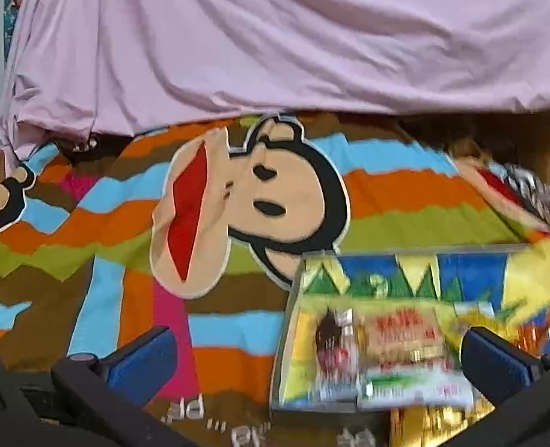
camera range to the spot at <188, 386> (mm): 392
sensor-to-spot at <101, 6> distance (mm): 871
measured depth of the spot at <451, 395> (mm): 317
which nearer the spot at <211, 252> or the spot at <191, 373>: spot at <191, 373>
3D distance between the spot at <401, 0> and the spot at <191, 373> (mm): 710
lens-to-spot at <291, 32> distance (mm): 809
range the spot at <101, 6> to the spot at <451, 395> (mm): 992
